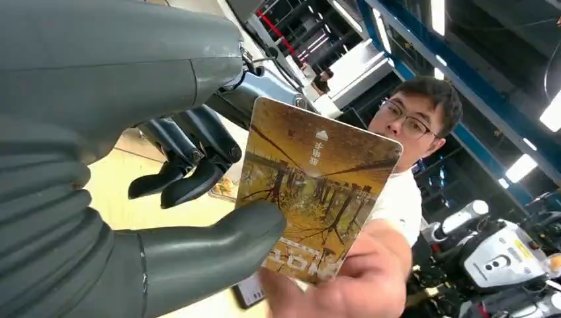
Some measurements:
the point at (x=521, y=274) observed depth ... 1.433 meters
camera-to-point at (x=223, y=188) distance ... 0.582 meters
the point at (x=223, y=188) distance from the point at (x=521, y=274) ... 1.668 meters
